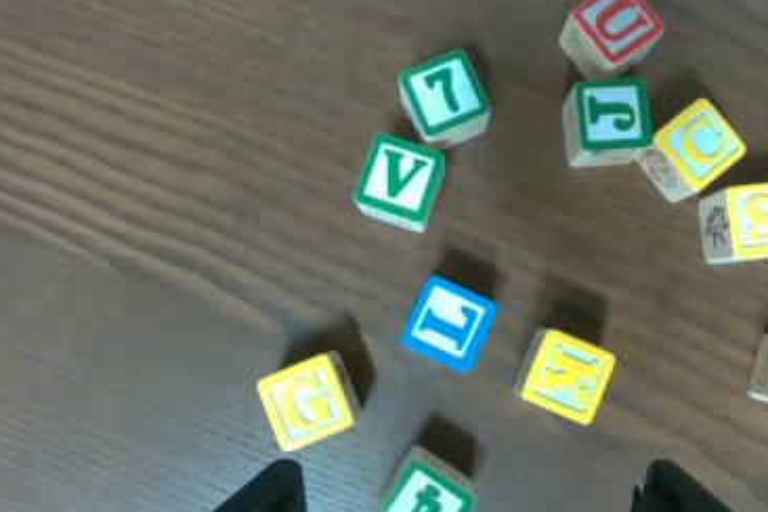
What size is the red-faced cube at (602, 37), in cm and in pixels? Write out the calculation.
Physical span ≈ 3.8 cm
Opposite edges: (574, 60), (647, 3)
Apparent span = √((647 − 574)² + (60 − 3)²) = 93 px
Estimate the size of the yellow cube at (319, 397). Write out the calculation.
Physical span ≈ 3.3 cm
Opposite edges: (270, 417), (349, 385)
Apparent span = √((349 − 270)² + (417 − 385)²) = 85 px
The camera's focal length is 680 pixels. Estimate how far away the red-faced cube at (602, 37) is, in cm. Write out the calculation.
Depth = focal length × physical span ÷ apparent span = 680 × 3.8 ÷ 93 = 27.8 cm
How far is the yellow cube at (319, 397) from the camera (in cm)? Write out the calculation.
Depth = focal length × physical span ÷ apparent span = 680 × 3.3 ÷ 85 = 26.4 cm
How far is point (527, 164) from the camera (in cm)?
31.0
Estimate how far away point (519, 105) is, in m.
0.313
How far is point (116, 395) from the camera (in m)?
0.292
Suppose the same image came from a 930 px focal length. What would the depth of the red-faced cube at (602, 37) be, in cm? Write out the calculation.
Depth = focal length × physical span ÷ apparent span = 930 × 3.8 ÷ 93 = 38.0 cm
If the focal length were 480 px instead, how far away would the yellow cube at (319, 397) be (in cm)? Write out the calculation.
Depth = focal length × physical span ÷ apparent span = 480 × 3.3 ÷ 85 = 18.6 cm
